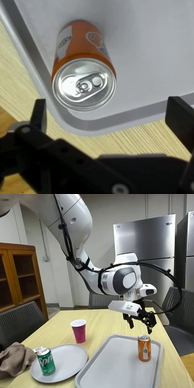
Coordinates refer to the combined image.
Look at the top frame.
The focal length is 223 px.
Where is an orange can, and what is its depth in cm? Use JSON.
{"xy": [83, 66], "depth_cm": 18.1}
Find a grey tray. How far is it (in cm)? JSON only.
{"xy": [172, 44], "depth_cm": 27.7}
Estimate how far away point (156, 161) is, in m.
0.090
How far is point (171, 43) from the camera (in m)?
0.276
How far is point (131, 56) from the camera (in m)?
0.286
